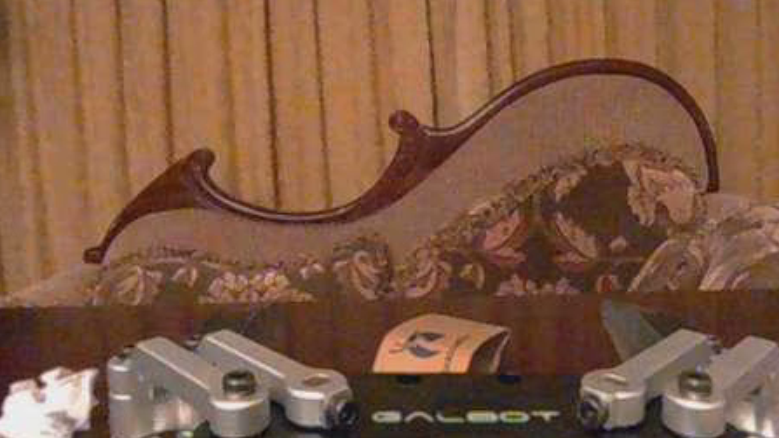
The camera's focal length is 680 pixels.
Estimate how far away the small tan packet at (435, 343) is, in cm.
43.2
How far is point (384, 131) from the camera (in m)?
2.359
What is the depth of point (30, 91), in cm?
240.9
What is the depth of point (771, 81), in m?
2.261
